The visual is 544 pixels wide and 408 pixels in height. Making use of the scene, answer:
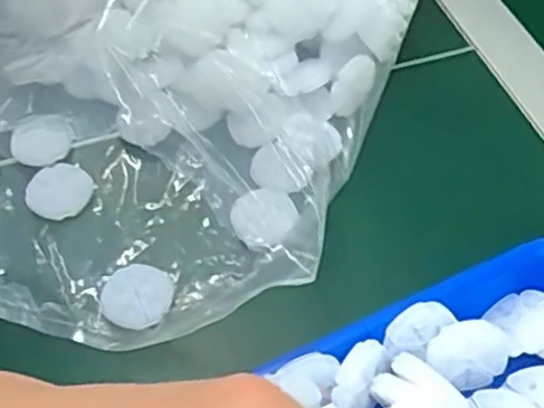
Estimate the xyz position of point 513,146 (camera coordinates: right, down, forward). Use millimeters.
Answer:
(163, -37, 500)

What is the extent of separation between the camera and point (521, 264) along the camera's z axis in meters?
0.34

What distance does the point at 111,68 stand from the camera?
45.5cm

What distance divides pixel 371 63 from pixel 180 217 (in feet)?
0.49

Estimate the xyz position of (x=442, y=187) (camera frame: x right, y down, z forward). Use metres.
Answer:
(0.108, -0.009, 0.462)

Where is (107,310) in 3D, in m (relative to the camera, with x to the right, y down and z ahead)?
(-0.084, 0.055, 0.365)

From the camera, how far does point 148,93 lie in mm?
459

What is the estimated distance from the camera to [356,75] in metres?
0.44

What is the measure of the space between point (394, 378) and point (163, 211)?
173mm

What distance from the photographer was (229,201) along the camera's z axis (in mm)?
411

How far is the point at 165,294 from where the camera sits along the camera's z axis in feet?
1.20

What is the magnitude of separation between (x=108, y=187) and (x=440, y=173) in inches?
8.12

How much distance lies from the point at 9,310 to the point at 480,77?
33.3 centimetres

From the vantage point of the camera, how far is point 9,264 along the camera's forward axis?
39.4cm

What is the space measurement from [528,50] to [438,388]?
0.41 m

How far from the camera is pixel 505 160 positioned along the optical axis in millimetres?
494

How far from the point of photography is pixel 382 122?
0.44 metres

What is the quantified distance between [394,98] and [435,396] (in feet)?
0.69
